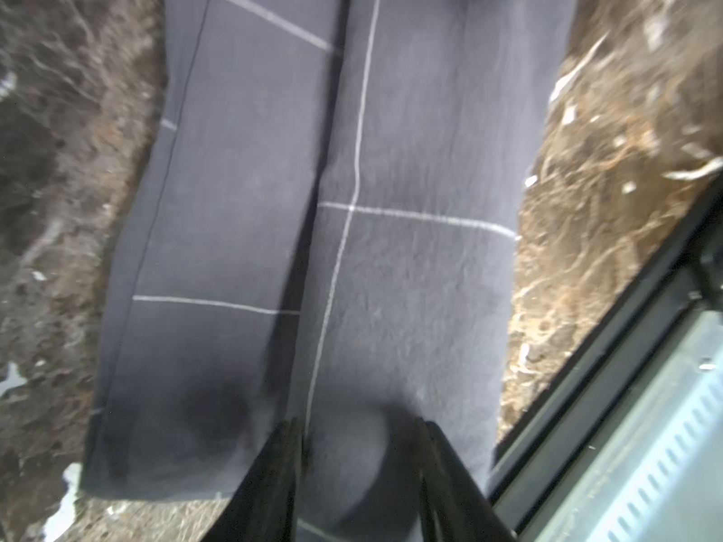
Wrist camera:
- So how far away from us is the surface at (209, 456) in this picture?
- 118 millimetres
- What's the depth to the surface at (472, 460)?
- 98 millimetres
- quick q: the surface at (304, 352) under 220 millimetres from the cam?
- yes
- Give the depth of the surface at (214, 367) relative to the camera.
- 116 millimetres
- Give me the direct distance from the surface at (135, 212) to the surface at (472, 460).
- 137 millimetres
